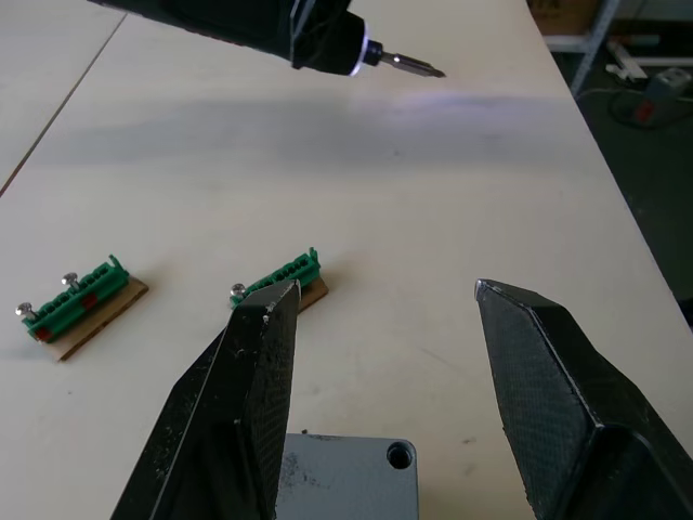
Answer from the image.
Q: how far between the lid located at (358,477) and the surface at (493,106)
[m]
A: 0.286 metres
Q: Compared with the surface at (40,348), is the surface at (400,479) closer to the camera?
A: Yes
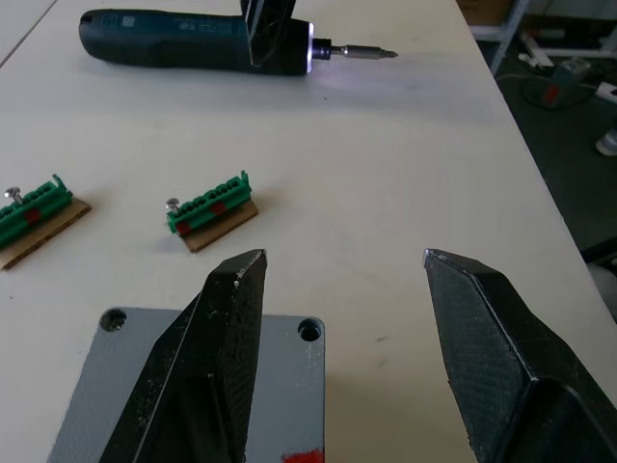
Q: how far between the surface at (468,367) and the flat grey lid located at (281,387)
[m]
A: 0.056 metres
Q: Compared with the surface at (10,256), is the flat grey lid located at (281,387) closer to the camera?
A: Yes
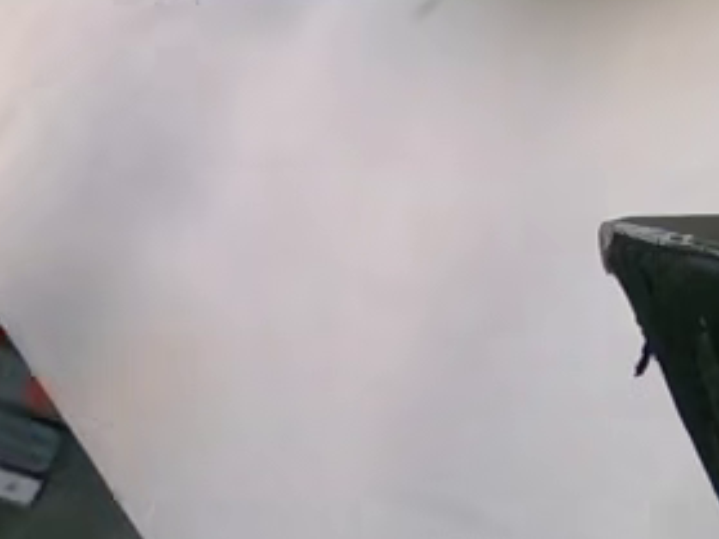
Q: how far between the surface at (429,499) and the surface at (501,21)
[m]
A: 0.122 metres
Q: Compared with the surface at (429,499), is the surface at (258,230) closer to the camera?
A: No
